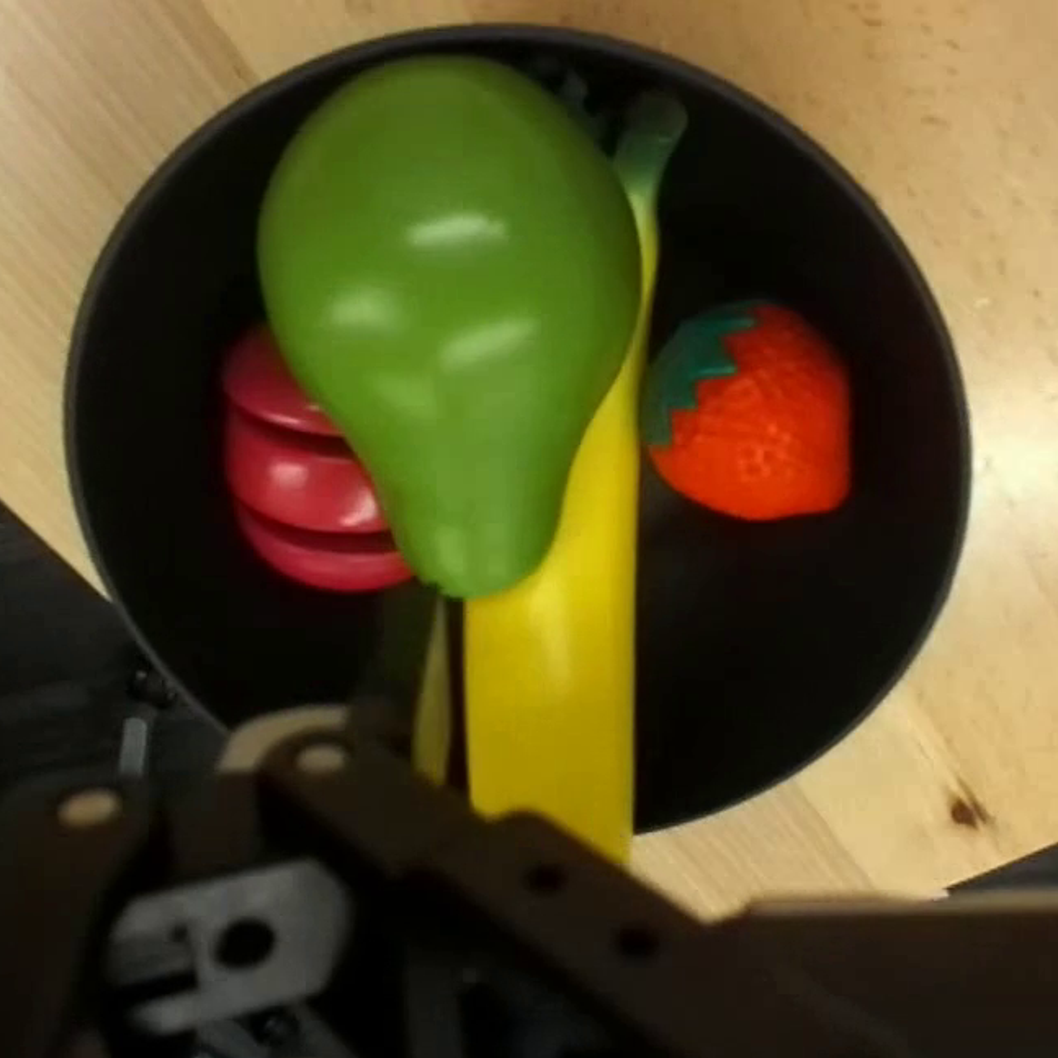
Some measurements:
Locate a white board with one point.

Not in the image.

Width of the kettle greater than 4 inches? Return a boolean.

Not in view.

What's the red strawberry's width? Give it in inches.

1.6

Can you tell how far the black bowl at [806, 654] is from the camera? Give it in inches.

10.7

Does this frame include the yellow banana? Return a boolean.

True

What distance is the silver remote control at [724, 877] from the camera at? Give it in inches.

Not in frame.

